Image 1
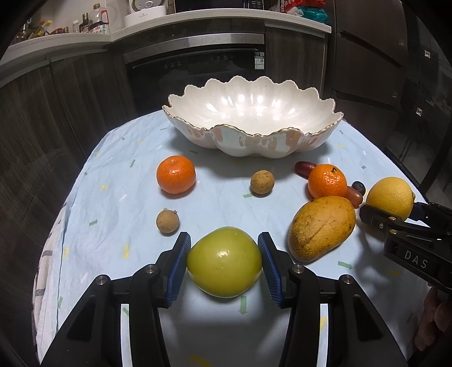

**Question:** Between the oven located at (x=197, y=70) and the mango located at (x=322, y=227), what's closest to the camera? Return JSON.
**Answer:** {"estimate": "mango"}

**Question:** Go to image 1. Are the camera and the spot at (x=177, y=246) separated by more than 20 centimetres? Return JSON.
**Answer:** {"estimate": false}

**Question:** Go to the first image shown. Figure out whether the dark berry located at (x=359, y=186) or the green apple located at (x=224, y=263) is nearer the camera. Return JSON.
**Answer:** {"estimate": "green apple"}

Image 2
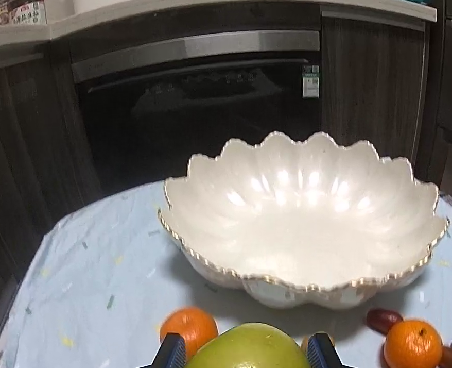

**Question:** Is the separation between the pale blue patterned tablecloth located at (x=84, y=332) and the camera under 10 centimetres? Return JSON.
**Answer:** {"estimate": false}

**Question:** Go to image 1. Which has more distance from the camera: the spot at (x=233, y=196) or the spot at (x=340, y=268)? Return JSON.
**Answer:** {"estimate": "spot at (x=233, y=196)"}

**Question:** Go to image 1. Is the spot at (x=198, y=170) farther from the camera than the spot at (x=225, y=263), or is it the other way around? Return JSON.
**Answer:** {"estimate": "spot at (x=198, y=170)"}

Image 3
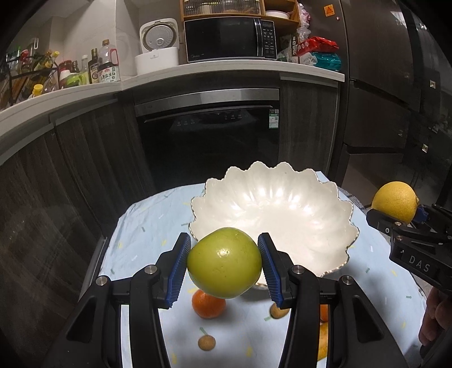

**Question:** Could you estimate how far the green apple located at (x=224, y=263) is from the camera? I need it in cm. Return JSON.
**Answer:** {"estimate_cm": 8.6}

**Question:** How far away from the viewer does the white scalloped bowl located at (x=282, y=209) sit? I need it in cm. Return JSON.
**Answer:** {"estimate_cm": 35.3}

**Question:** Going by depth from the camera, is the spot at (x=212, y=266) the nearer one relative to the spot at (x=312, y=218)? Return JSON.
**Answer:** {"estimate": true}

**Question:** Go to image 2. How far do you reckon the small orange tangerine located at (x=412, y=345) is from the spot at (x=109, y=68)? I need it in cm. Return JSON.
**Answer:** {"estimate_cm": 75.9}

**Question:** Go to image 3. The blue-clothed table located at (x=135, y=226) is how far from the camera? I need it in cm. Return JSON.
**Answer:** {"estimate_cm": 33.7}

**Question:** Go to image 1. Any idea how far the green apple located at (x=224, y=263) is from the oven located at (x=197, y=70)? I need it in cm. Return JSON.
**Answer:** {"estimate_cm": 74.3}

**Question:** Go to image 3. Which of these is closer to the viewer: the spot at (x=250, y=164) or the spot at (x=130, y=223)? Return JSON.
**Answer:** {"estimate": "spot at (x=130, y=223)"}

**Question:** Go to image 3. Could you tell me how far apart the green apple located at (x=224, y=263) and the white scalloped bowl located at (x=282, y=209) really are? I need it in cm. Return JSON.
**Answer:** {"estimate_cm": 29.4}

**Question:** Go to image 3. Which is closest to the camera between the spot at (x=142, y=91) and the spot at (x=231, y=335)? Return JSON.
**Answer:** {"estimate": "spot at (x=231, y=335)"}

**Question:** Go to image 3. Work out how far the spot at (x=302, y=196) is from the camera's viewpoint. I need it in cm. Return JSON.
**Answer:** {"estimate_cm": 35.2}

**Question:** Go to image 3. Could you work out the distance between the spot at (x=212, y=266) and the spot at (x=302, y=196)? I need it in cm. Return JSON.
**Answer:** {"estimate_cm": 32.2}

